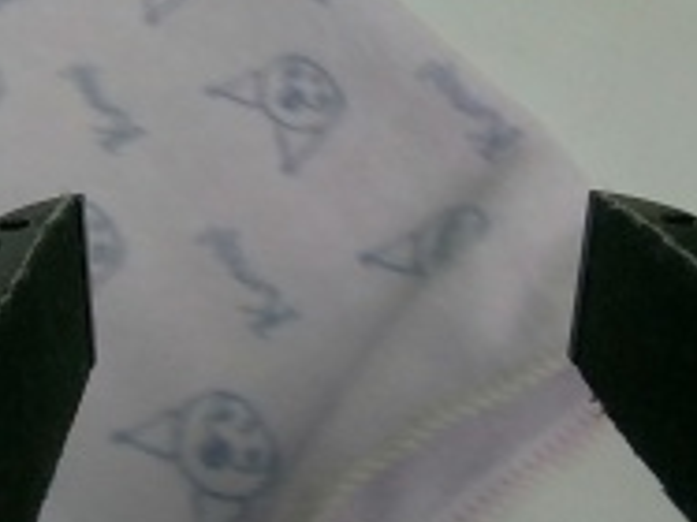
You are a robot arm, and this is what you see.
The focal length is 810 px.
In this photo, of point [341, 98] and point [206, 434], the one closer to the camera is point [206, 434].
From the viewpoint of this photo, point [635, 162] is 190 mm away.
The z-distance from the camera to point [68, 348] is 93 mm.
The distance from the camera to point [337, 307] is 170 mm.
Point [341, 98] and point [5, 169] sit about 80 mm from each other.
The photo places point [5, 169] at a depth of 177 mm.
